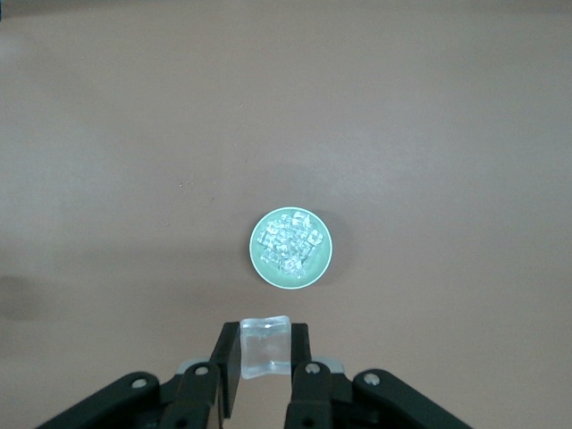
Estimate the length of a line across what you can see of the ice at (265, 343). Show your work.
Actual span ≈ 2.4 cm
Edges: (265, 318), (266, 374)
Span in the image = √((266 − 265)² + (374 − 318)²) = 56 px
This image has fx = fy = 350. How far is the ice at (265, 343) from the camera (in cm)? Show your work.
Depth = focal length × actual span ÷ span in the image = 350 × 2.4 ÷ 56 = 15.0 cm
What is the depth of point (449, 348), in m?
0.616
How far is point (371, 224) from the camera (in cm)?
61.0
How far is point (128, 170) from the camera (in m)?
0.622
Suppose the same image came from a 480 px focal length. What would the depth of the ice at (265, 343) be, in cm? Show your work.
Depth = focal length × actual span ÷ span in the image = 480 × 2.4 ÷ 56 = 20.6 cm
